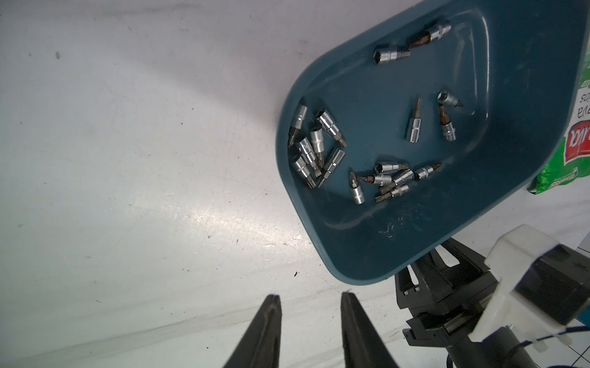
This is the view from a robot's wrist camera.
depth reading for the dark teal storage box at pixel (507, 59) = 19 centimetres.
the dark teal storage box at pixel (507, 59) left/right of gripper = Right.
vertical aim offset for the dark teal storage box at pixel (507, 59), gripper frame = Up: 10 centimetres.
